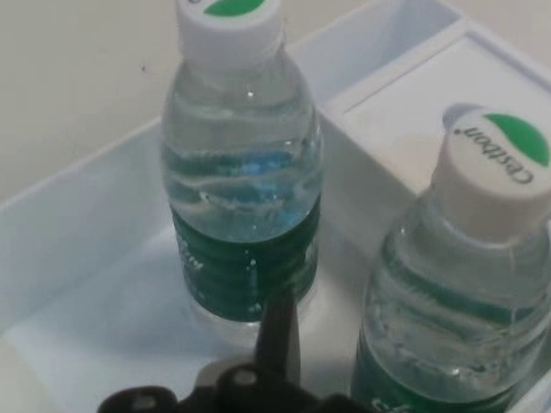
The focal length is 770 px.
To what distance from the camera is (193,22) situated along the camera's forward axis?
0.226m

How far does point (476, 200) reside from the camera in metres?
0.194

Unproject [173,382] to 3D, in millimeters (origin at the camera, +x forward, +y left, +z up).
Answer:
(354, 45, -79)

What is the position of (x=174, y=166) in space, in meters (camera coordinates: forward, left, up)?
(0.271, 0.035, 0.014)

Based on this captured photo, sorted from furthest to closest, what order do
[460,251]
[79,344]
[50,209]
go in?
[79,344] → [50,209] → [460,251]

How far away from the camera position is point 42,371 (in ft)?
1.178

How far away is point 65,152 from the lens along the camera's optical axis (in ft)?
1.451

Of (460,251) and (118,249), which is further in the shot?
(118,249)

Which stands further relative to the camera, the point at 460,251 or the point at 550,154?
the point at 460,251

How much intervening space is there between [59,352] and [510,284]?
0.224 meters

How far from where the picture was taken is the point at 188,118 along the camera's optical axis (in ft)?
0.840

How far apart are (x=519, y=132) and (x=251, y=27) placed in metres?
0.083

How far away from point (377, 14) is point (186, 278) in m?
0.179

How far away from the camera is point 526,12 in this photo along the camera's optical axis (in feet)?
1.710

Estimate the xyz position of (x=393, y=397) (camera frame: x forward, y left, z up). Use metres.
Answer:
(0.263, -0.040, -0.064)

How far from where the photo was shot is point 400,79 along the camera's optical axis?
37.1cm

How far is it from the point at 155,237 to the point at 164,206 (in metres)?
0.020

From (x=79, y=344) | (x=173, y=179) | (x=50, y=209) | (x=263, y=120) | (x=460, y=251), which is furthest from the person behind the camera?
(x=79, y=344)

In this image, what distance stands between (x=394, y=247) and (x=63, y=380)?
7.50 inches

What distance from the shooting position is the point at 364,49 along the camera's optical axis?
1.380 feet

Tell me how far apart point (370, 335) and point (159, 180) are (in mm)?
154

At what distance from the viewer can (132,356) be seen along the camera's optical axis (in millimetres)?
363

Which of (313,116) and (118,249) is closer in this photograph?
(313,116)
